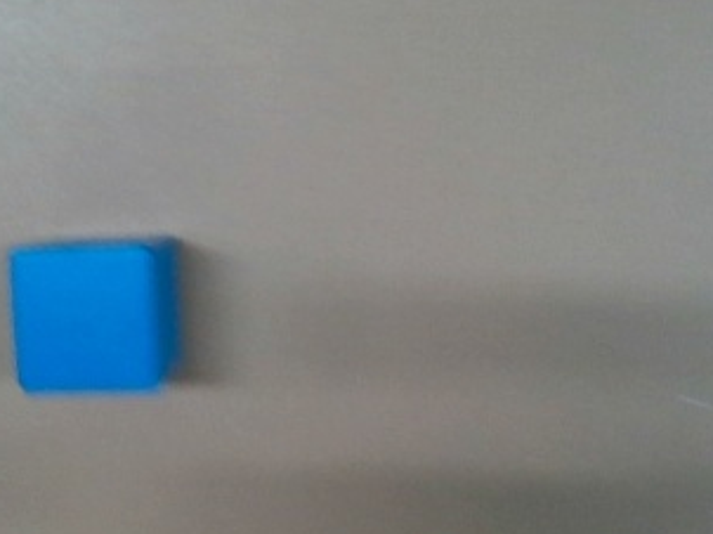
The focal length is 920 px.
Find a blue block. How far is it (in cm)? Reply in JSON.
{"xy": [95, 301], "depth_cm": 30.2}
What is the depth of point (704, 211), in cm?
33.4
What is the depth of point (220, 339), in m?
0.357
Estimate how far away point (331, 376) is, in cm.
35.6
